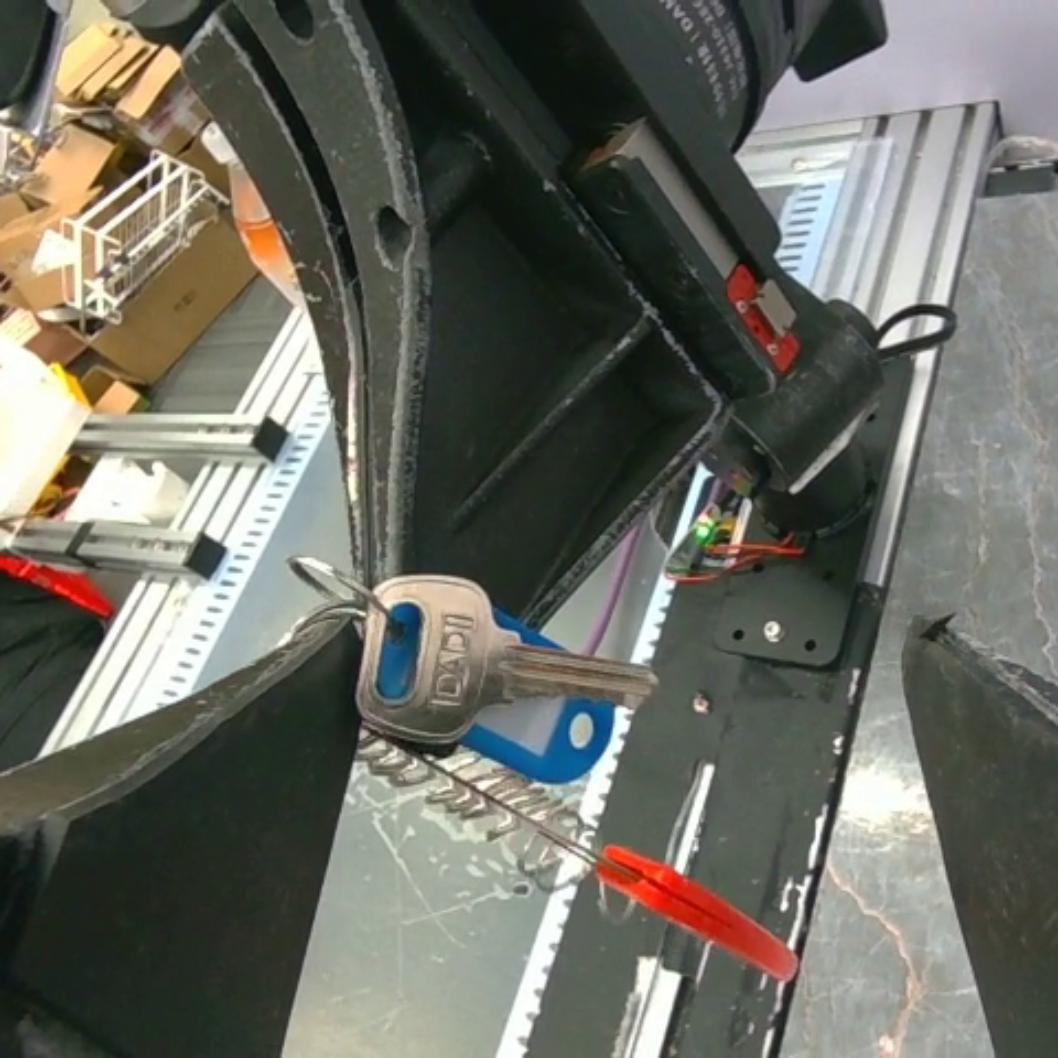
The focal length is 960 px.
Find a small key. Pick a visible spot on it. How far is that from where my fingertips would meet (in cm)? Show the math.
Where the fingertips would meet: at (633, 639), depth: about 15.0 cm
Small key: at (450, 666), depth: about 14.7 cm
Ahead = object depth - fingertip depth = 14.7 - 15.0 = -0.3 cm
Right of the fingertips: about -2.8 cm
Down from the fingertips: about 0.4 cm
Straight-line distance = sqrt(ahead^2 + right^2 + down^2) = sqrt((-0.3)^2 + (-2.8)^2 + 0.4^2) = 2.8 cm
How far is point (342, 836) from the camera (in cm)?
55.1
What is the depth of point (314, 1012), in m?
0.50
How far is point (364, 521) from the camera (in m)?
0.15
